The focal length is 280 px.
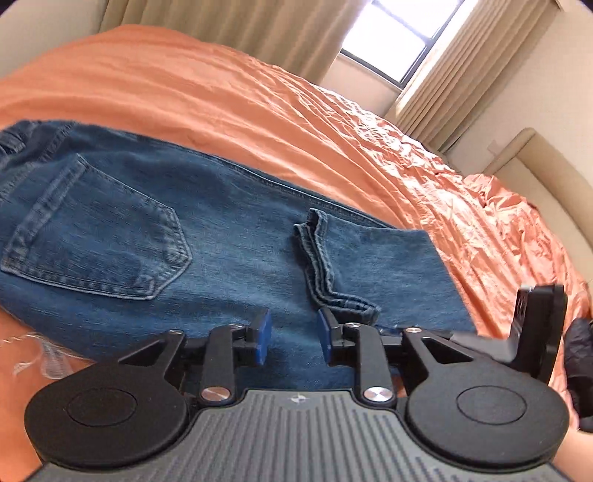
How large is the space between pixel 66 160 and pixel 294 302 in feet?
0.93

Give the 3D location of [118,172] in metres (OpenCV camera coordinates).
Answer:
(-0.184, -0.081, 0.241)

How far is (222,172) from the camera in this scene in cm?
32.1

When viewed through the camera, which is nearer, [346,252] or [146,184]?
[146,184]

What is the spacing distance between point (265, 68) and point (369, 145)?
485mm

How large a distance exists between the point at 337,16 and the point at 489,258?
142.2 cm

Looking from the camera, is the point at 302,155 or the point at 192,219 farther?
the point at 302,155

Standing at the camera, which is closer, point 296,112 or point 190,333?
point 190,333

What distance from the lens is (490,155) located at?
1.50 m

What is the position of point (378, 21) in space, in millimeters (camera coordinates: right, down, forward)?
(562, -1488, 1288)

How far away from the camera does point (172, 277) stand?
8.32 inches

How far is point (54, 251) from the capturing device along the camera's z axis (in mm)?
161

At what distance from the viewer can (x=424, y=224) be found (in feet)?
1.84

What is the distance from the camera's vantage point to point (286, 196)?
0.36m

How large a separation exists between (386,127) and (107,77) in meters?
1.01

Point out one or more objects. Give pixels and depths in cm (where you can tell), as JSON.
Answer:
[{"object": "orange bed", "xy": [259, 96]}, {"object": "jeans", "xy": [185, 237], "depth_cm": 24.7}]

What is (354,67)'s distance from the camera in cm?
148.3

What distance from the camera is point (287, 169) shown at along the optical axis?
1.363 ft
